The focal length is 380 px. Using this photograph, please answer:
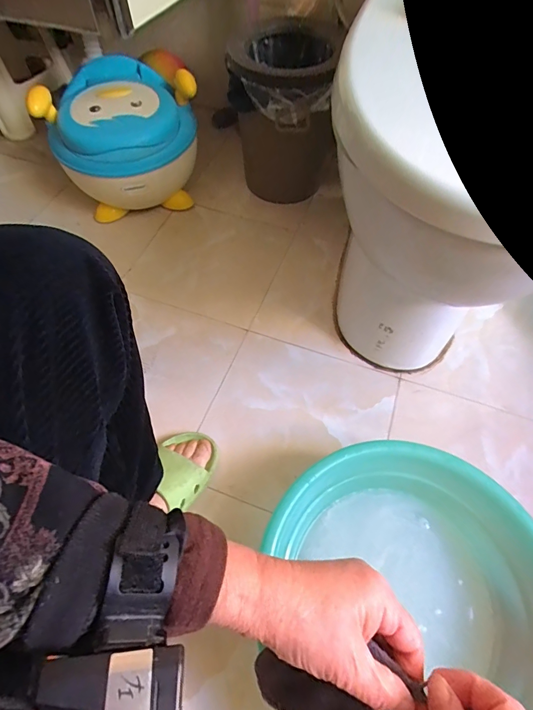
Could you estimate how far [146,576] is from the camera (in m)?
0.203

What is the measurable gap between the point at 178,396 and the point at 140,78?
822 mm

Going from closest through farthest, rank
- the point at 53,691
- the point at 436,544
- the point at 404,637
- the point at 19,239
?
the point at 53,691 → the point at 404,637 → the point at 19,239 → the point at 436,544

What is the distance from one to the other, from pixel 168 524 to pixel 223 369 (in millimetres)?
461

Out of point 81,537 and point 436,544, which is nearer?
point 81,537

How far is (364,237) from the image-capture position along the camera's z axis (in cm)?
51.9

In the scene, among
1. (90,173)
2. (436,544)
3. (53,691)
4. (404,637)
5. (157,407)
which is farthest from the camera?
(90,173)

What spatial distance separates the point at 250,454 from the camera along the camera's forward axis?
60.2 centimetres

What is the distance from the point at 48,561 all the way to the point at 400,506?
461 mm

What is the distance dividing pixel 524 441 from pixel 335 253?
19.95 inches

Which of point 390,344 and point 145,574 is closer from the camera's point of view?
point 145,574

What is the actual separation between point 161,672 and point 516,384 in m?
0.710

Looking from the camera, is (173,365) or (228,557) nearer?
(228,557)

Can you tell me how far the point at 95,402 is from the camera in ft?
0.869

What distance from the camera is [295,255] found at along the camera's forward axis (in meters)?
0.859

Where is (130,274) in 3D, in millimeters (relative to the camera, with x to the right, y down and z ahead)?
(-282, -169, 793)

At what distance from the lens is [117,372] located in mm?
277

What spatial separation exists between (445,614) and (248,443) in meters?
0.337

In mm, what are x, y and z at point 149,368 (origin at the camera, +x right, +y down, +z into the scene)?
(-214, 24, 694)

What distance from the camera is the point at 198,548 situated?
224mm

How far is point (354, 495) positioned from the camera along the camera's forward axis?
1.763 ft

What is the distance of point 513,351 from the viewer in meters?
0.723

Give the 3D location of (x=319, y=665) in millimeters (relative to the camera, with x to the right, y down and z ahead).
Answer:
(30, 174, 213)
